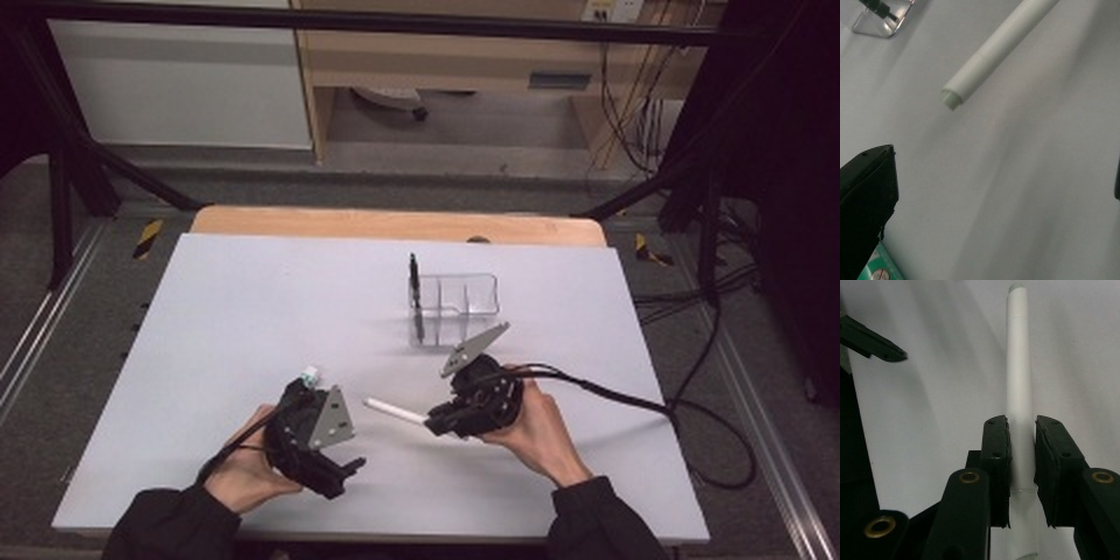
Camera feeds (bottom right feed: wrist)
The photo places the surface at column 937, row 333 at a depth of 0.223 metres.
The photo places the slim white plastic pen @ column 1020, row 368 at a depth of 0.107 metres.
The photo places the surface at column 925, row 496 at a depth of 0.181 metres.
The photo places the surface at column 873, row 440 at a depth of 0.208 metres.
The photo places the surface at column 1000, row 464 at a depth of 0.073 metres.
